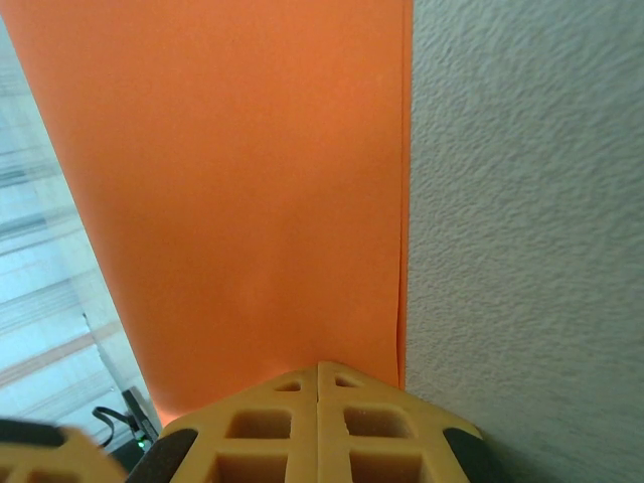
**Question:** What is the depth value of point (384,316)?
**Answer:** 0.067 m

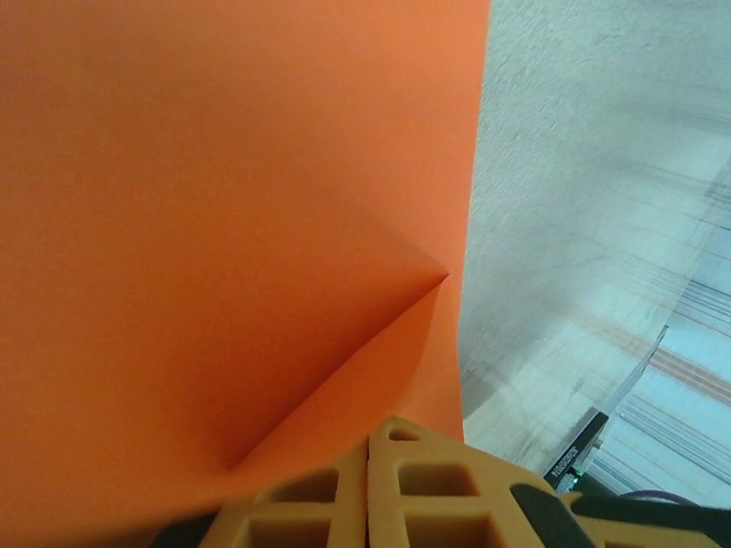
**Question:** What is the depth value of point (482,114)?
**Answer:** 0.074 m

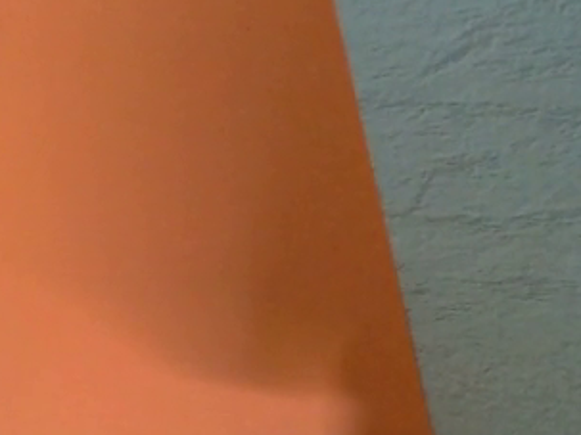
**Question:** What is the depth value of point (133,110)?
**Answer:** 0.093 m

